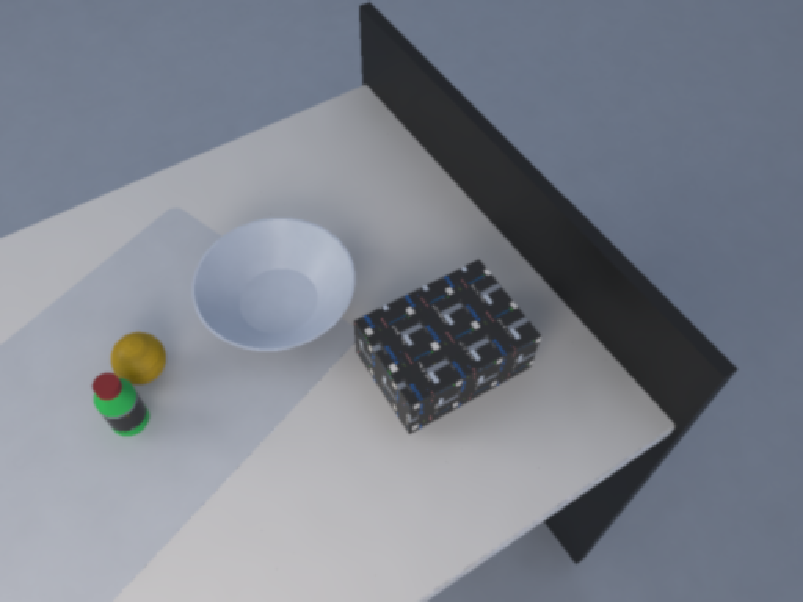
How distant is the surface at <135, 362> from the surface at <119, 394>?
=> around 5.9 centimetres
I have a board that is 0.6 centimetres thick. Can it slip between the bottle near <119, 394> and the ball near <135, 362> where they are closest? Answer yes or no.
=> yes
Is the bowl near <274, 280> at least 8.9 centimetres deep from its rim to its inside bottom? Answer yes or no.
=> no
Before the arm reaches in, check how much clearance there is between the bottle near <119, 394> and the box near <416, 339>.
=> around 27.1 centimetres
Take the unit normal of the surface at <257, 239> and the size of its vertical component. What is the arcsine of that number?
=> around 46°
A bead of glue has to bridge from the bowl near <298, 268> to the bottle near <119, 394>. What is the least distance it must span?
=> around 11.2 centimetres
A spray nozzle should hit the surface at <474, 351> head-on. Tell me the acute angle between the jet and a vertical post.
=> around 0°
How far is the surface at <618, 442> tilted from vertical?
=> around 90°
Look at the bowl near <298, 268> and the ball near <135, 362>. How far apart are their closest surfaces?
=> around 5.7 centimetres
